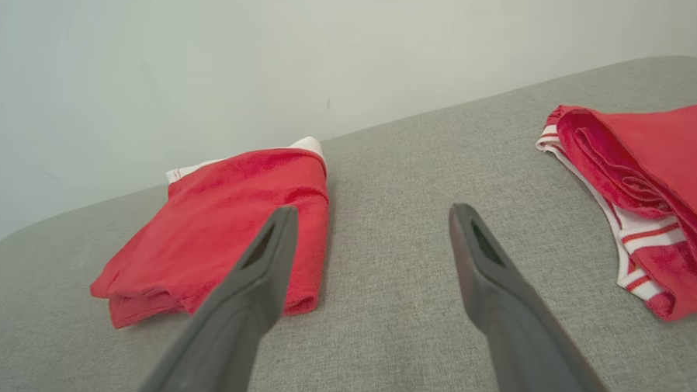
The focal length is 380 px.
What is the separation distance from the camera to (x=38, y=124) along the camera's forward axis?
0.716 metres

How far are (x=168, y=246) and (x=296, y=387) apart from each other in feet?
0.473

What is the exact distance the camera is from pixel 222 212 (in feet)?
0.975

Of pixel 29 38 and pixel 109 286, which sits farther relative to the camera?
pixel 29 38

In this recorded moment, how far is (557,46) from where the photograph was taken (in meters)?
0.550

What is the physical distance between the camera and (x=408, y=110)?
2.058 feet

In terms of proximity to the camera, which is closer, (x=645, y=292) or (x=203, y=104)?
(x=645, y=292)

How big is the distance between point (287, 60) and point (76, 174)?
0.477 metres

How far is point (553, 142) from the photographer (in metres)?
0.285

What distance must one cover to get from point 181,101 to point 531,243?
0.616 metres

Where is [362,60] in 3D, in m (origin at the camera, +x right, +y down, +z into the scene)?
(0.022, -0.209, 0.596)

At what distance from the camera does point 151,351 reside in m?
0.265

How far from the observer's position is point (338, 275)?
0.260 meters

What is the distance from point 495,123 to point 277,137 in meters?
0.412

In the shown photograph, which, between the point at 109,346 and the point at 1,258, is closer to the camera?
the point at 109,346

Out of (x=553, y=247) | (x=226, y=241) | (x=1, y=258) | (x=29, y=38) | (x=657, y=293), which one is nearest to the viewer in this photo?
(x=657, y=293)

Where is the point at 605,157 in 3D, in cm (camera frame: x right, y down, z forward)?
(16.6, -2.5, 23.1)

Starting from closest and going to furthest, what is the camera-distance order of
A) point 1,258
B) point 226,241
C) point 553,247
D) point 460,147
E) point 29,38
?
point 553,247 → point 226,241 → point 460,147 → point 1,258 → point 29,38

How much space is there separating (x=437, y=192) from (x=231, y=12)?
0.460 meters

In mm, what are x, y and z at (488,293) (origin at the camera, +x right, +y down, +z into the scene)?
(29, 21, 77)

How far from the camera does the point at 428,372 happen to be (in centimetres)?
18.9

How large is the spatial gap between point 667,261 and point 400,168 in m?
0.216

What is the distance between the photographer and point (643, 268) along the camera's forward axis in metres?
0.177
